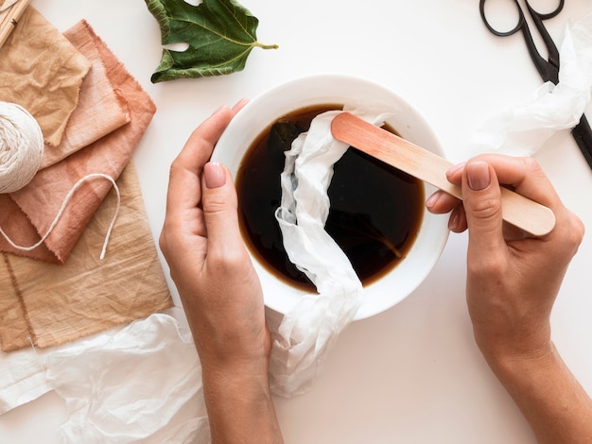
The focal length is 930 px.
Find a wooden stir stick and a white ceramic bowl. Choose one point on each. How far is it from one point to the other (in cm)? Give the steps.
Wooden stir stick: at (433, 169), depth ≈ 56.1 cm
White ceramic bowl: at (399, 122), depth ≈ 58.6 cm
Difference across the image ≈ 3.6 cm
Depth difference = 58.6 - 56.1 = 2.5 cm
Straight-line distance = sqrt(difference across the image^2 + depth difference^2) = sqrt(3.6^2 + 2.5^2) = 4.4 cm
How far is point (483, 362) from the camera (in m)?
0.63
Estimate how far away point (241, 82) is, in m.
0.62
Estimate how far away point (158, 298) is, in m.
0.62
